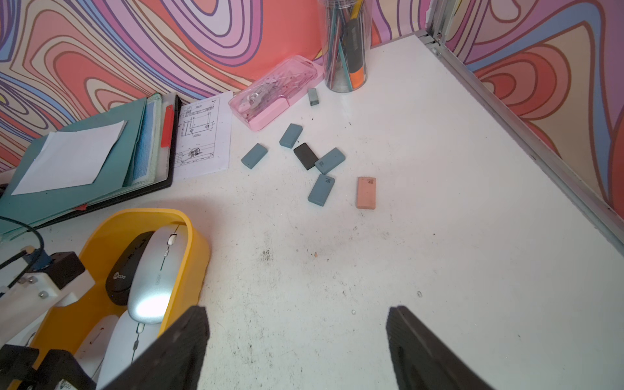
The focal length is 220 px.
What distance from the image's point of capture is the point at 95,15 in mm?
381

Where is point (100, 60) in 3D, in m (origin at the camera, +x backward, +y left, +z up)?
(-0.431, 0.399, 0.247)

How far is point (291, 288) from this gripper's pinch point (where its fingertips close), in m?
0.203

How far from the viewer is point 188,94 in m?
0.513

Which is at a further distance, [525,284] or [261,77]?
[261,77]

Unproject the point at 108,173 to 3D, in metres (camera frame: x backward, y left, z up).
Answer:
(-0.399, 0.355, 0.037)

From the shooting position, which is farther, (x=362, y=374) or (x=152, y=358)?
(x=362, y=374)

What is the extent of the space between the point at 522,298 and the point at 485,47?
0.426 metres

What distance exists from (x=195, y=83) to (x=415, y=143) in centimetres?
48.0

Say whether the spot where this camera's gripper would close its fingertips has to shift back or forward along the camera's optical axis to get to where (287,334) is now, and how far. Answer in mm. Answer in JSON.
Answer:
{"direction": "forward", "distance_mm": 168}

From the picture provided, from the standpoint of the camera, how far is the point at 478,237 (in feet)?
0.906

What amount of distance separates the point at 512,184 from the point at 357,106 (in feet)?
0.863

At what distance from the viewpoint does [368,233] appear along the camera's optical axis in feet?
0.995

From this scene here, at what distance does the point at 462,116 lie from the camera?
368 mm

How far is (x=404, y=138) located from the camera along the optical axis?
367 mm

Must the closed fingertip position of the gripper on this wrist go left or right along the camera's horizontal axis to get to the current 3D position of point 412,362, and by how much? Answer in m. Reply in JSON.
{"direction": "right", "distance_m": 0.039}

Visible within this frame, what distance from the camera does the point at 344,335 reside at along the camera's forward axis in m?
0.253

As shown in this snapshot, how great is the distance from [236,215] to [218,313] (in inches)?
5.24

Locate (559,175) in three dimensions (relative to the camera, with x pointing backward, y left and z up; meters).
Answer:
(-0.309, -0.366, 0.025)

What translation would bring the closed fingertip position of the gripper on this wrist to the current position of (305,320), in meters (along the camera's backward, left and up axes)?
(-0.172, -0.003, -0.093)

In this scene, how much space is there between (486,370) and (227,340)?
0.282m

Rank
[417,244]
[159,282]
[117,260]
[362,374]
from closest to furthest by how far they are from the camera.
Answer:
[362,374] → [159,282] → [417,244] → [117,260]

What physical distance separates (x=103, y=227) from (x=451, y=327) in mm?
457

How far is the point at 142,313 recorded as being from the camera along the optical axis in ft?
0.835

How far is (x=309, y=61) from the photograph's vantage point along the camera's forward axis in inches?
19.11

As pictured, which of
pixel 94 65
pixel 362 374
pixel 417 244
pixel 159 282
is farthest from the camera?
pixel 94 65
